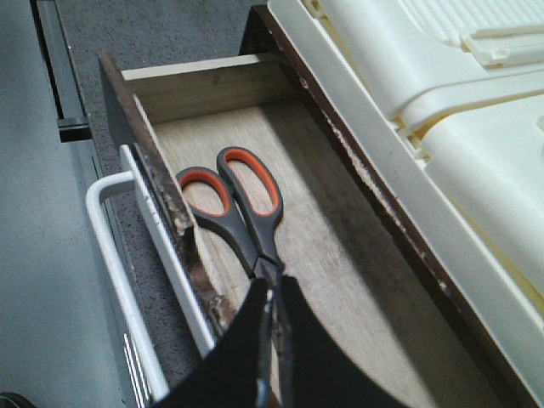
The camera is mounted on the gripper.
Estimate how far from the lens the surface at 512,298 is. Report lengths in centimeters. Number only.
18.6

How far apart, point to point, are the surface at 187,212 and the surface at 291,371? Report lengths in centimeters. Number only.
15.3

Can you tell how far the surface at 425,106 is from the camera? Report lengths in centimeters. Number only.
21.4

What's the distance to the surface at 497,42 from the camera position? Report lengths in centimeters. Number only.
24.9

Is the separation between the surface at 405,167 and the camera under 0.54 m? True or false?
True.

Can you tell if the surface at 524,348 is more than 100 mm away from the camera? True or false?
True.

